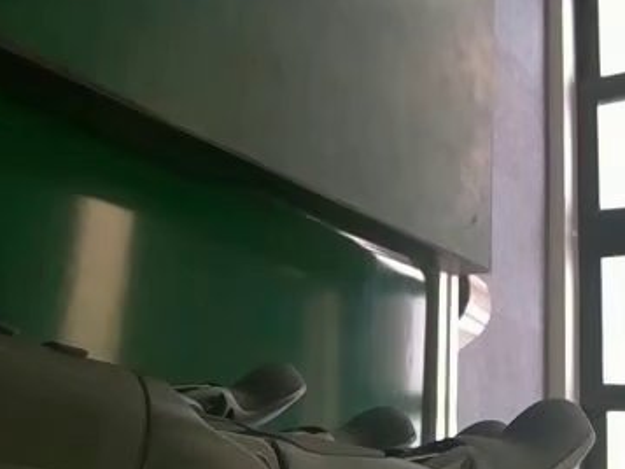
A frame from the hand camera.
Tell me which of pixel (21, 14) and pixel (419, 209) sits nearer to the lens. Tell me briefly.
Pixel (21, 14) is nearer.
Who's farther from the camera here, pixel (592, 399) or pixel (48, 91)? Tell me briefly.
Pixel (592, 399) is further.
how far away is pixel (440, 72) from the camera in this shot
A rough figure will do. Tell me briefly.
572 mm from the camera.
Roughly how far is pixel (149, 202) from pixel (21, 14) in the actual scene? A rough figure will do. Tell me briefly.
It's about 133 mm.
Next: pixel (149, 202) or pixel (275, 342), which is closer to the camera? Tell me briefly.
Pixel (149, 202) is nearer.
